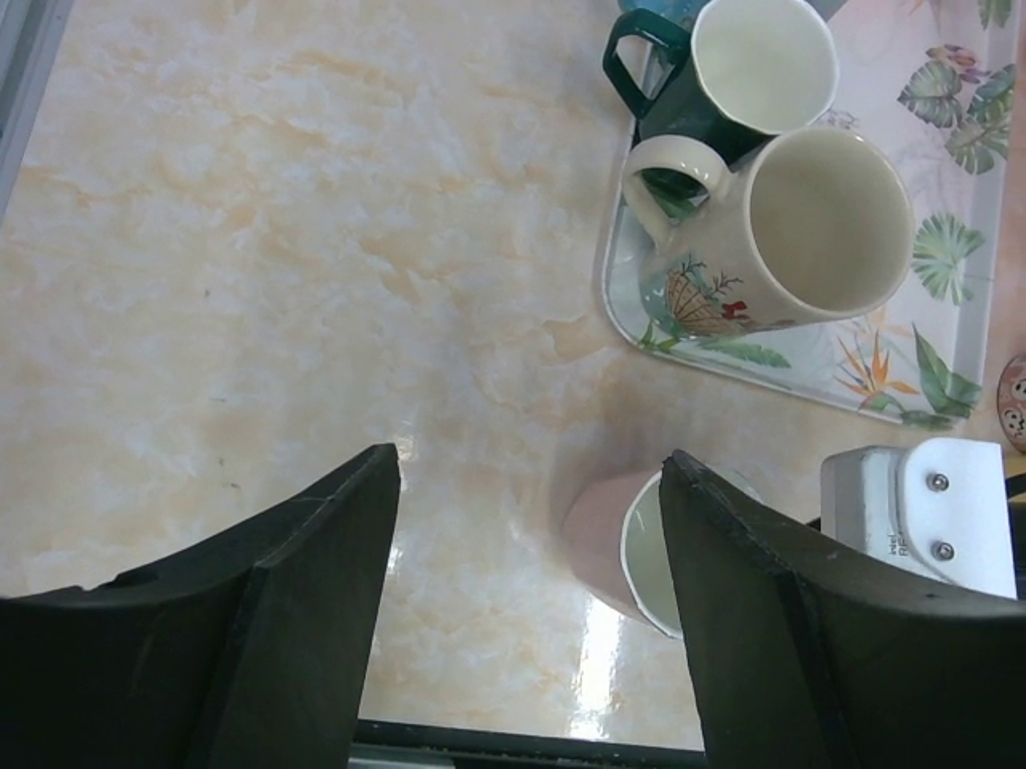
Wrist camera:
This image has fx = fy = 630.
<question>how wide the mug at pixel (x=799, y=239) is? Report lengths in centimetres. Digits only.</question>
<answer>8.5</answer>
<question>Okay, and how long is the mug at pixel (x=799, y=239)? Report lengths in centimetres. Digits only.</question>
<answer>12.8</answer>
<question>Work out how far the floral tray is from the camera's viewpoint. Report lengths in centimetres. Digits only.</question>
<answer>49.3</answer>
